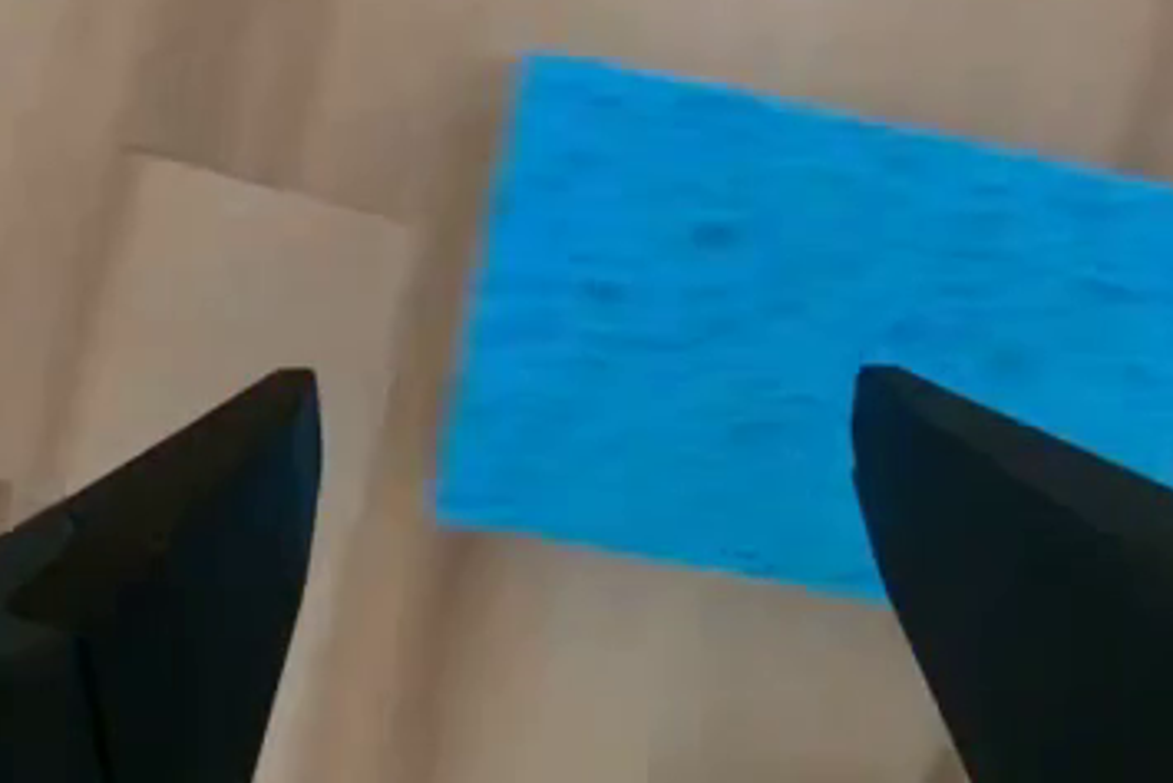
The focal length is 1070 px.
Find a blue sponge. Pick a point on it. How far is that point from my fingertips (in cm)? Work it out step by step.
Where the fingertips would meet: at (596, 424), depth ≈ 11.0 cm
Blue sponge: at (748, 242), depth ≈ 14.0 cm
Ahead = object depth − fingertip depth = 14.0 − 11.0 = 3.0 cm
Right of the fingertips ≈ 2.3 cm
Down from the fingertips ≈ -1.8 cm
Total distance = √(ahead² + right² + down²) = √(3.0² + 2.3² + (-1.8)²) = 4.2 cm
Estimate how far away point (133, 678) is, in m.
0.064
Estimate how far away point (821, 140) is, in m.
0.139
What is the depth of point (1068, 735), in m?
0.073
